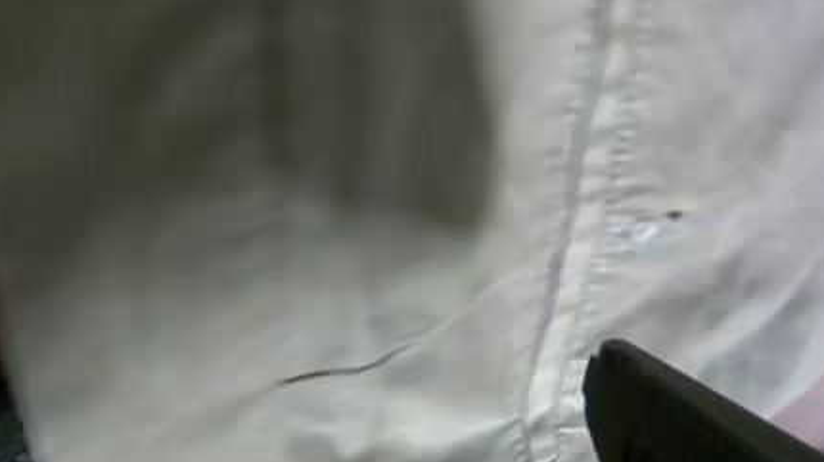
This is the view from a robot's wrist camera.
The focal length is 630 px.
Does the fabric near (437, 94) lie on the left-hand or right-hand side of the gripper?
Right

Tell me the along-axis distance from the gripper's tips to the fabric near (437, 94). Answer in inches.
Roughly 1.1 in

Relative to the claw's center line in the wrist camera, how far up or down is the fabric near (437, 94)? Answer in inches.
Up: 1.4 in

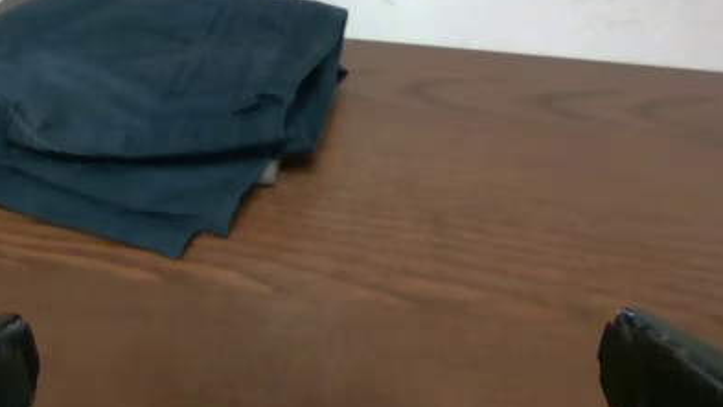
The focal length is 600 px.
Does the fabric near (105, 115) lie on the left-hand or right-hand side of the gripper?
Left

Tell me the along-axis distance from the gripper's tips to the fabric near (105, 115). Answer in inches.
Roughly 10.9 in

